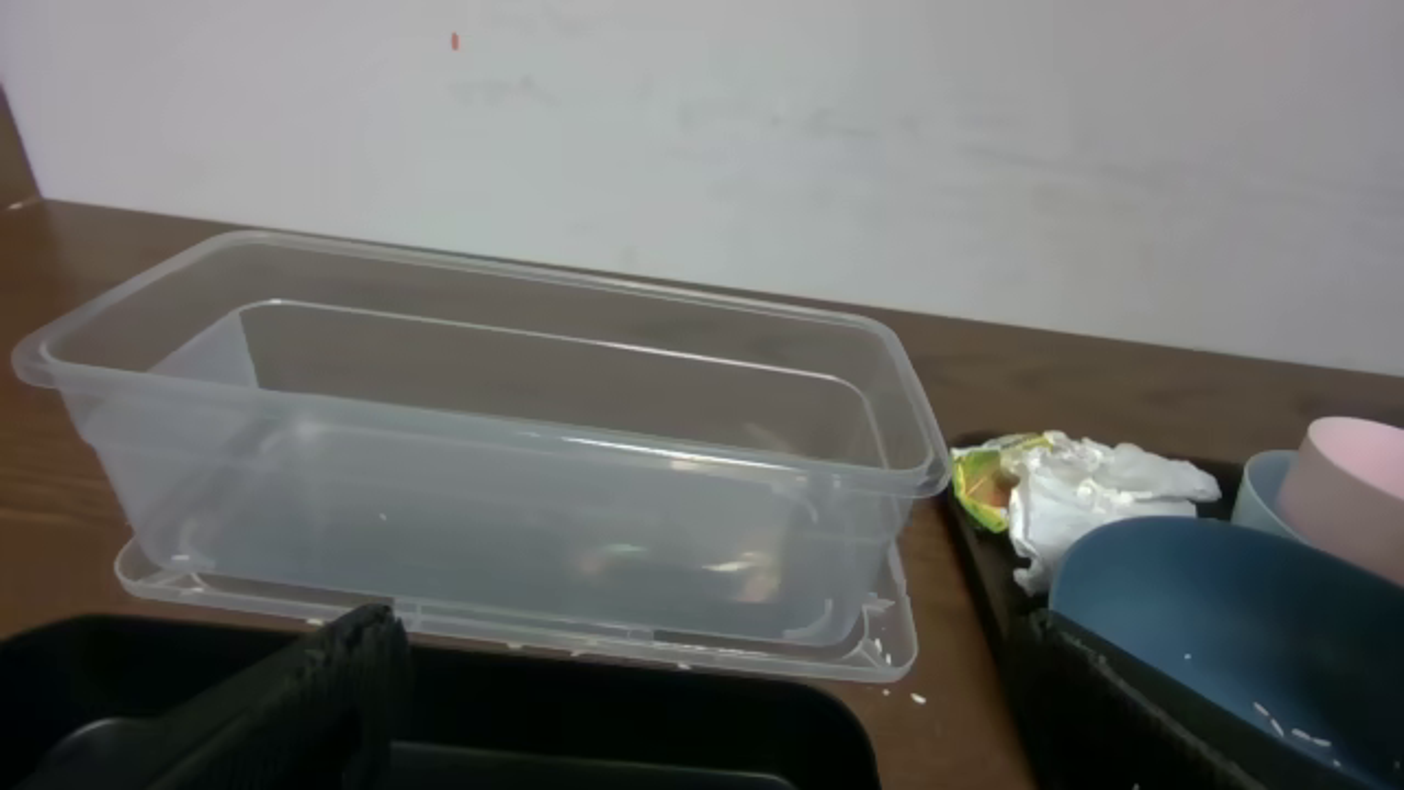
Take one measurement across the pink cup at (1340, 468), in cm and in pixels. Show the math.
Actual size ≈ 6.7 cm
Opposite edges: (1340, 418), (1340, 556)
Size in the image = 556 - 418 = 138 px
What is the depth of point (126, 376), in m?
0.228
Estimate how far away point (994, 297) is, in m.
0.624
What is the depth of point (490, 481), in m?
0.250
